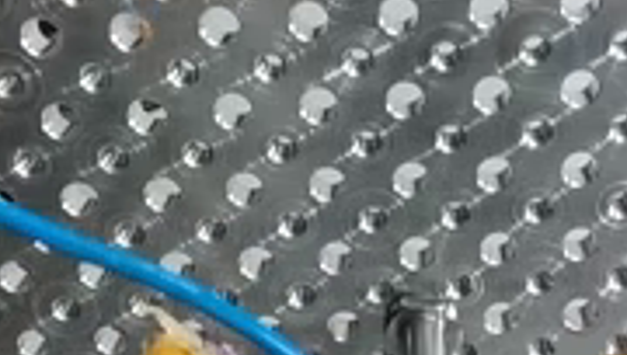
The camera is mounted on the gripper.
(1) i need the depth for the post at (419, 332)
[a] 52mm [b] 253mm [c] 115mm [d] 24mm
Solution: [b] 253mm
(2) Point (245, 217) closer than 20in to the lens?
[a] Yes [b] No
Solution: [a] Yes
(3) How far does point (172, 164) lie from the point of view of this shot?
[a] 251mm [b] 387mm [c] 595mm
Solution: [a] 251mm
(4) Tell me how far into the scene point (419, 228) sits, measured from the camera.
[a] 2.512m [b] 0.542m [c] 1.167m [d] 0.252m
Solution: [d] 0.252m
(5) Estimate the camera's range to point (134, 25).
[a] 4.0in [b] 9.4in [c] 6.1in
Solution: [b] 9.4in
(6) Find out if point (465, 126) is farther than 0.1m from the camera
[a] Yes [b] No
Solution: [a] Yes
